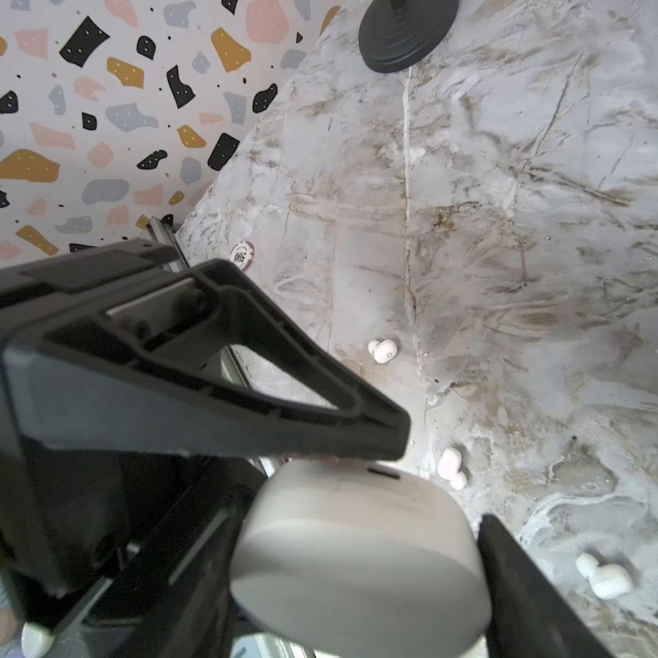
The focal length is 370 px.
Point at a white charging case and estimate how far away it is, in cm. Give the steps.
Position in the image: (356, 565)
Opposite edges: (232, 559), (480, 559)
Size in the image = 480 - 232 = 248 px
Real size: about 5.4 cm
Distance = focal length * real size / size in the image = 370 * 5.4 / 248 = 8.1 cm
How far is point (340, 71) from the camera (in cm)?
45.5
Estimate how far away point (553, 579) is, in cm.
23.2
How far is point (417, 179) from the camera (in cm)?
35.9
